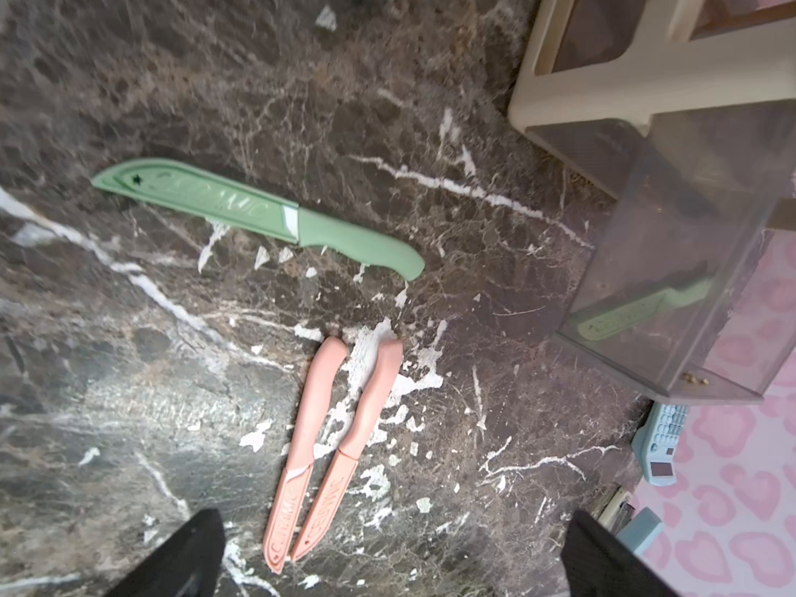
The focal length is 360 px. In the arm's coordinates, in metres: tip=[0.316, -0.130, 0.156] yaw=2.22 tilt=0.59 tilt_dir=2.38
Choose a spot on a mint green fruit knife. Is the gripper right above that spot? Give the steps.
Mint green fruit knife: at (160, 181)
Going straight down, the gripper lands at: (254, 337)
Error right in the image ≈ -0.030 m
Error up in the image ≈ 0.078 m
Image right, in the arm's axes = (cos(yaw), sin(yaw)) = (cos(2.22), sin(2.22)) = (-0.605, 0.797)
Image up, in the arm's axes = (-sin(yaw), cos(yaw)) = (-0.797, -0.605)
Move = error right · image right + error up · image up = -0.030 · (-0.605, 0.797) + 0.078 · (-0.797, -0.605) = (-0.044, -0.071) m
New position = tip + move = (0.316, -0.130) + (-0.044, -0.071) = (0.272, -0.201) m
Length of the move = √((-0.044)² + (-0.071)²) = 0.084 m
Lined up (within 0.02 m)? 0.084 ≥ 0.02, so no
